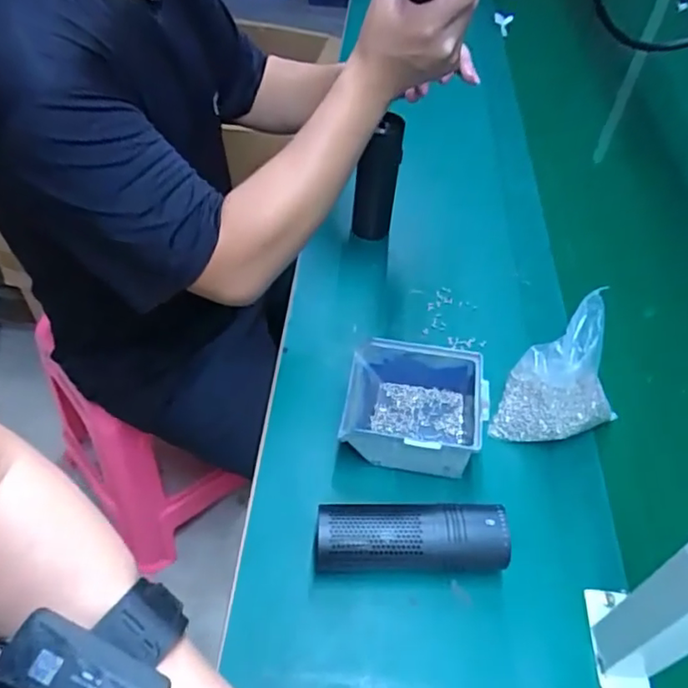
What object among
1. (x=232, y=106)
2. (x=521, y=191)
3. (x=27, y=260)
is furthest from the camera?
(x=521, y=191)

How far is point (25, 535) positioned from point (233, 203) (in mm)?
340

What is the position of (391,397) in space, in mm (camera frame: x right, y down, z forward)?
(51, 58, 655)

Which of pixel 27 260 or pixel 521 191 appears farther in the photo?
pixel 521 191

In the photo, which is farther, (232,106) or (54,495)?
(232,106)

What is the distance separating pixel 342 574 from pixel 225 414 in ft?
1.10

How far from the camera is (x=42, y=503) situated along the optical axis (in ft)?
0.99

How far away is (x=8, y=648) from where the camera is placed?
25.2cm

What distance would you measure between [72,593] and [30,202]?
444mm

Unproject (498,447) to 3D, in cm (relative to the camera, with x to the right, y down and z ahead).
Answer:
(16.1, 10.7, 62.6)

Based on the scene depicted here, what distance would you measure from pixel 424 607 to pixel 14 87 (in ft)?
1.82

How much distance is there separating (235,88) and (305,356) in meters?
0.40

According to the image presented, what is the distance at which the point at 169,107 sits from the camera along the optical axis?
24.52 inches

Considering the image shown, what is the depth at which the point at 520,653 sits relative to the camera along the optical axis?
0.50m

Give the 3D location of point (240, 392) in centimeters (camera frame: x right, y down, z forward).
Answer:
(-13.3, 6.3, 77.0)

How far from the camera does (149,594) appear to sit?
0.31m

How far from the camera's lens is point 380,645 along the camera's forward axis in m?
0.50

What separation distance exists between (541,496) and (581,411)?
96 millimetres

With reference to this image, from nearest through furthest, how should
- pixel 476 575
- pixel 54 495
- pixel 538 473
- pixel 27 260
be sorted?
pixel 54 495 → pixel 476 575 → pixel 538 473 → pixel 27 260

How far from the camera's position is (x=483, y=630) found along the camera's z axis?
0.50m

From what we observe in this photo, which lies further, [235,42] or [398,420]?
[235,42]

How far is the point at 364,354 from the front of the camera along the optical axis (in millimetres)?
640

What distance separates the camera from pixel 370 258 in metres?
0.81
